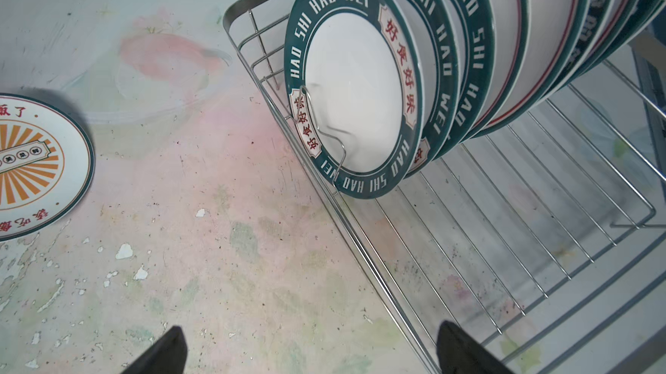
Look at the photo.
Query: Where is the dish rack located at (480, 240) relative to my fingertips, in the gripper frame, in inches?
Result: 7.9 inches to the right; 3.6 inches down; 6.9 inches forward
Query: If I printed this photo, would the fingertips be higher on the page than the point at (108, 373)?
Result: Yep
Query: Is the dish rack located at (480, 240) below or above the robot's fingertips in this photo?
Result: Above
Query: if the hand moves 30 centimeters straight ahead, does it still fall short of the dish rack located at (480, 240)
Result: Nope
